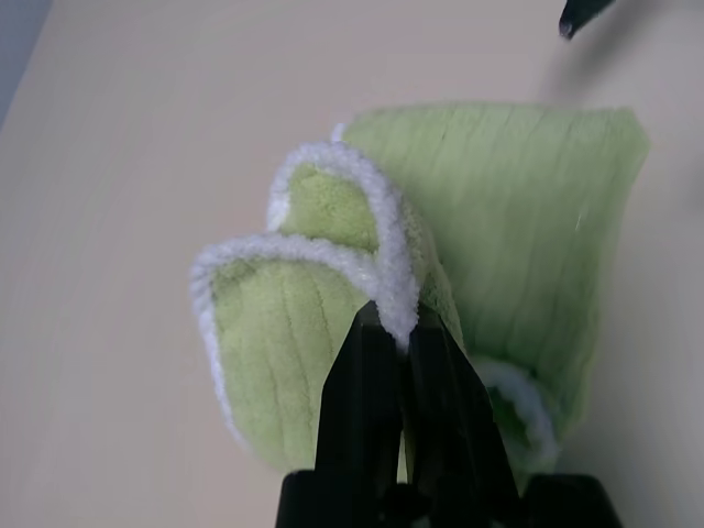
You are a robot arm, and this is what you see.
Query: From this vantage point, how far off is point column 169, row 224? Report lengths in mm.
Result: 376 millimetres.
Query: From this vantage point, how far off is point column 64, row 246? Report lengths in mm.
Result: 501 millimetres.
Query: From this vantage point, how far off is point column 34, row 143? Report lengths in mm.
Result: 662 millimetres.
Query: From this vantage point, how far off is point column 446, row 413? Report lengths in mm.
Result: 78 millimetres.
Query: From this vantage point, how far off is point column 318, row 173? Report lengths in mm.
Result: 139 millimetres.
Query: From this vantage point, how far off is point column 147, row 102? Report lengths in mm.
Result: 463 millimetres.
